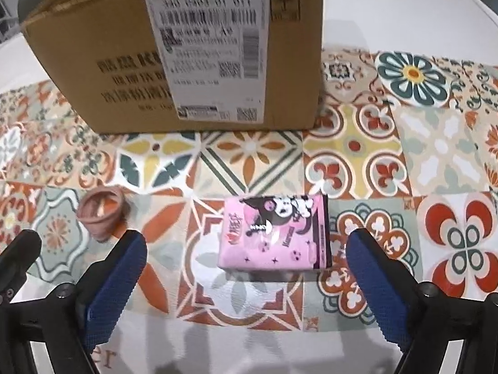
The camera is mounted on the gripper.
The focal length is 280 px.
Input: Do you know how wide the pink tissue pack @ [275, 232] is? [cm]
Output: The pink tissue pack @ [275, 232]: about 6.8 centimetres.
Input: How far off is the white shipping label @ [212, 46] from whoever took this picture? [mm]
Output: It's 169 millimetres away.
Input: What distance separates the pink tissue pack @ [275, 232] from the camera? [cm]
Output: It's roughly 16.7 centimetres from the lens.
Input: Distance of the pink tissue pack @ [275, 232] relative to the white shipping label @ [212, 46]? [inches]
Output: I get 4.9 inches.
